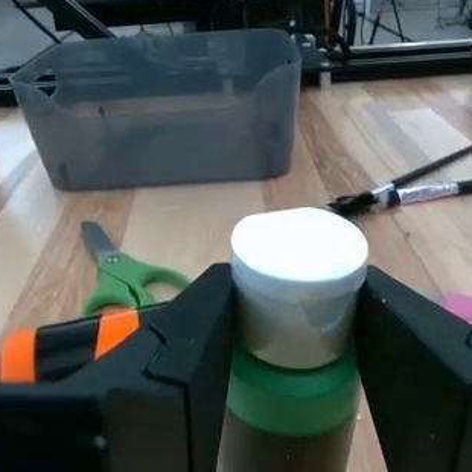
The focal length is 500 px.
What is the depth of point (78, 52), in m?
0.422
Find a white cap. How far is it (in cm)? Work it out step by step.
Position in the image: (299, 245)
Edge pixels: (299, 209), (299, 367)
Size in pixels = 367 - 209 = 158 px
Physical size: about 3.2 cm
Distance = focal length * physical size / size in pixels = 500 * 3.2 / 158 = 10.1 cm
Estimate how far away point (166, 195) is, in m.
0.345
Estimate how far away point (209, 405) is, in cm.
7.4
